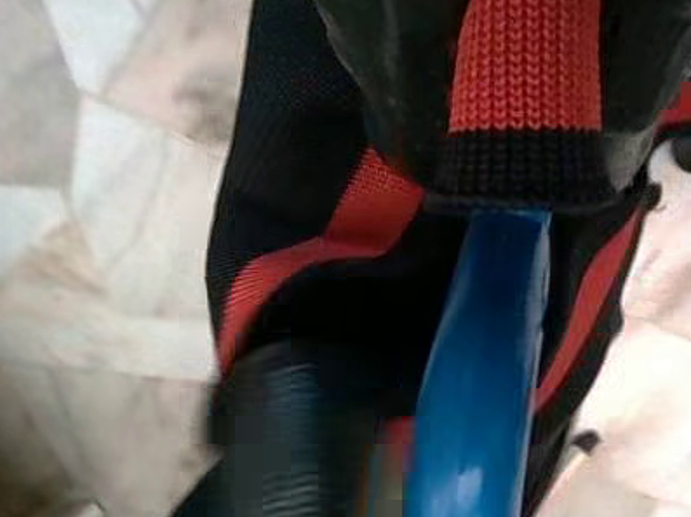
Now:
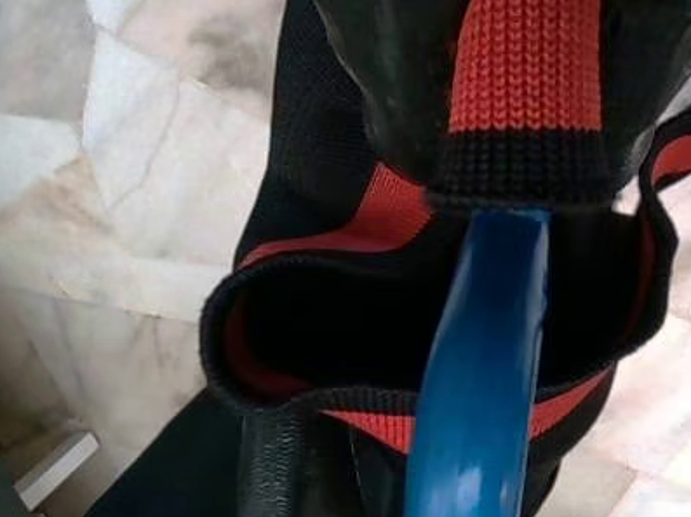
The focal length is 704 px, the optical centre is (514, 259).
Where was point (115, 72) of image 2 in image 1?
[101, 134]
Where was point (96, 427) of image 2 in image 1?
[99, 496]
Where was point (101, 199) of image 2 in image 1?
[93, 262]
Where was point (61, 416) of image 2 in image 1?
[62, 488]
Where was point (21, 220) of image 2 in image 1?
[12, 290]
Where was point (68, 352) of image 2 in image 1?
[67, 421]
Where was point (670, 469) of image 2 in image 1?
[690, 494]
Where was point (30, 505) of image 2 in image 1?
out of view
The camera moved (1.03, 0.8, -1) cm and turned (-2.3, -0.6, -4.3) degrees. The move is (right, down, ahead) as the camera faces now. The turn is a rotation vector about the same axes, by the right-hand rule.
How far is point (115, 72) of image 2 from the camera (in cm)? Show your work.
Match in image 1: (101, 134)
Lens distortion: small
Without the rotation = (101, 134) rotated by (2.3, 0.6, 4.3) degrees = (119, 75)
Shift in x = 119 - 115 = 4 px, too small to triangulate
Depth by eye ≈ 88.4 cm
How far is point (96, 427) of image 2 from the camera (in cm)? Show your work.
Match in image 1: (99, 496)
Lens distortion: small
Without the rotation = (99, 496) rotated by (2.3, 0.6, 4.3) degrees = (98, 433)
Shift in y = 433 - 427 = 6 px, too small to triangulate
Depth by eye ≈ 115.9 cm
